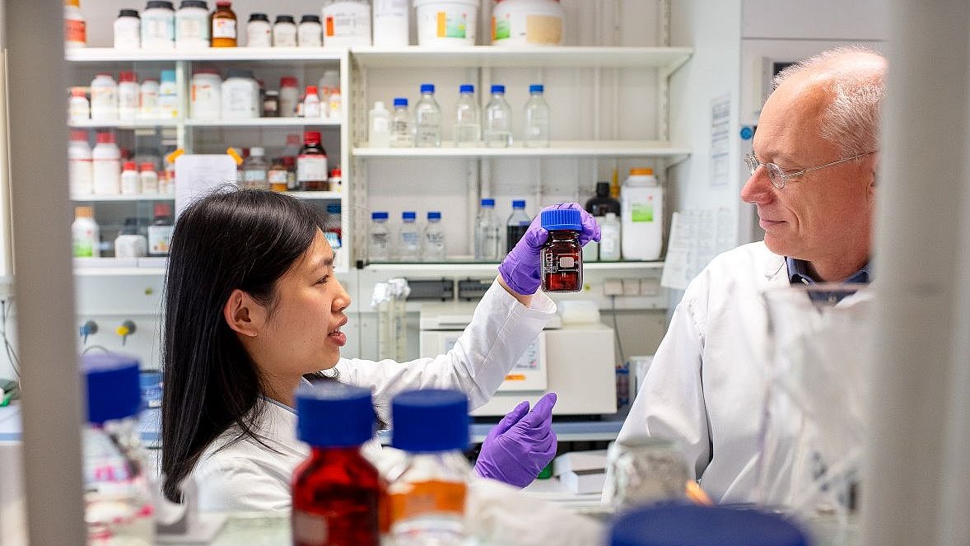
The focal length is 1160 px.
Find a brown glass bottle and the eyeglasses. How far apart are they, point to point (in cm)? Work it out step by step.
Brown glass bottle: at (561, 251), depth ≈ 154.5 cm
Eyeglasses: at (784, 175), depth ≈ 143.3 cm
Difference across the image ≈ 28.1 cm
Depth difference = 154.5 − 143.3 = 11.2 cm
Total distance = √(difference across the image² + depth difference²) = √(28.1² + 11.2²) = 30.2 cm
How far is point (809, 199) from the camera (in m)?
1.417
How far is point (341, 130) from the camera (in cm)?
253.1
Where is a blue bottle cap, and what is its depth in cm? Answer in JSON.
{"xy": [333, 414], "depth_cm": 81.0}
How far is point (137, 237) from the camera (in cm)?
254.5
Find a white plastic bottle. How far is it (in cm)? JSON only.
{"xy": [641, 216], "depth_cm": 260.7}
